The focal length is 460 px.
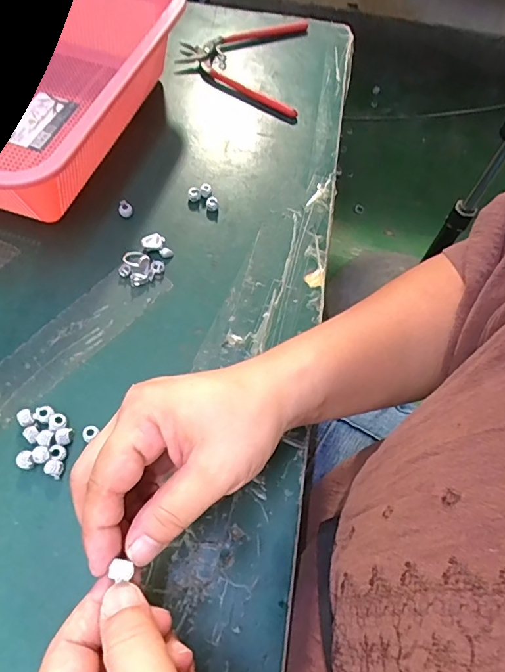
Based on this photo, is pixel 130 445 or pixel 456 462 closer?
pixel 456 462

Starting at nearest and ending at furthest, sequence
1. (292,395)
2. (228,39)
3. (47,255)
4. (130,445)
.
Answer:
1. (130,445)
2. (292,395)
3. (47,255)
4. (228,39)

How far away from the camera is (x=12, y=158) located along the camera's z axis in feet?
1.292

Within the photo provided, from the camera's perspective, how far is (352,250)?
128.8 centimetres

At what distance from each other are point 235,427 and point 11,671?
0.176 metres

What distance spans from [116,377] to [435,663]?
0.233 m

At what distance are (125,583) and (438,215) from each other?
4.701 ft

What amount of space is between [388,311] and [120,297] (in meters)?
0.190

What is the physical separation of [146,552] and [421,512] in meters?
0.119

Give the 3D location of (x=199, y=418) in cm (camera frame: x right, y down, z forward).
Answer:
(-2.4, 3.7, 20.5)

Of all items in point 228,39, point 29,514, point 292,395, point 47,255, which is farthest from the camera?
point 228,39

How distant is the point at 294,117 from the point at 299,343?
0.922 feet

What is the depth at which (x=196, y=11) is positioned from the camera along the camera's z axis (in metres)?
0.501

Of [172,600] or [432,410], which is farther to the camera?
[172,600]

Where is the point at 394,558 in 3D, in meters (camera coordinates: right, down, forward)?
(0.057, 0.090, 0.185)

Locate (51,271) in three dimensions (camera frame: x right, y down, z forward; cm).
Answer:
(-15.1, -4.8, 34.4)

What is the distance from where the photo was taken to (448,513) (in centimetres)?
17.2

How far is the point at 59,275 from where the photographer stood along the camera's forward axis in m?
0.343

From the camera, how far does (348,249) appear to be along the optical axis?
50.73 inches

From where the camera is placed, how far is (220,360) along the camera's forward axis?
32.0 cm

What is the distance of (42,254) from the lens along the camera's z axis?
351 mm

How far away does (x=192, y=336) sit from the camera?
327 mm

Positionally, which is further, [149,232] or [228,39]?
[228,39]
